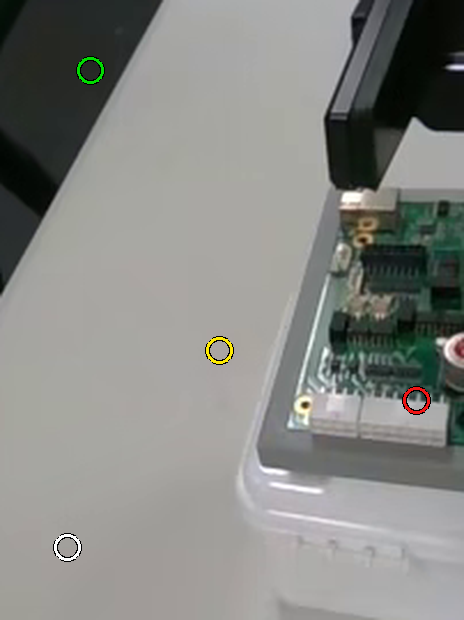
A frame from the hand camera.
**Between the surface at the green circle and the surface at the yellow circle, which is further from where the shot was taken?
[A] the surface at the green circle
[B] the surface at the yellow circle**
[A]

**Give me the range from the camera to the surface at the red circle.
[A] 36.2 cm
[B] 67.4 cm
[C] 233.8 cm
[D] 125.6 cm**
[A]

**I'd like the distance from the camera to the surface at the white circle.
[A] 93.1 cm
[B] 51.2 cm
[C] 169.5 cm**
[B]

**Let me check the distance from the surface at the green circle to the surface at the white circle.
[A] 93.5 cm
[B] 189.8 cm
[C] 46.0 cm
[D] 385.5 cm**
[B]

